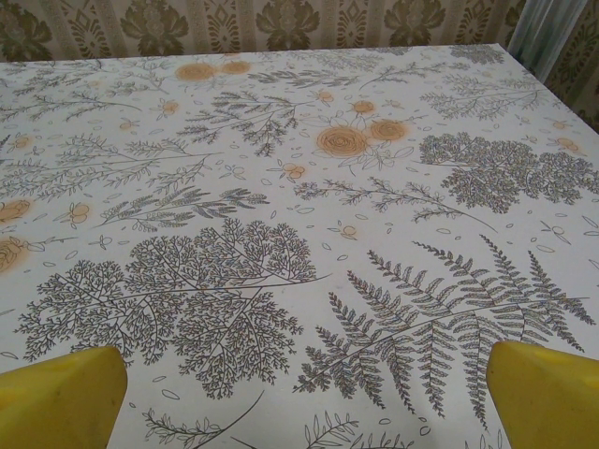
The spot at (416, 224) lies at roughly 23 centimeters from the camera.
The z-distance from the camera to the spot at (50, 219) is 23 centimeters.
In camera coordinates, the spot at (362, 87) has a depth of 35 centimeters.
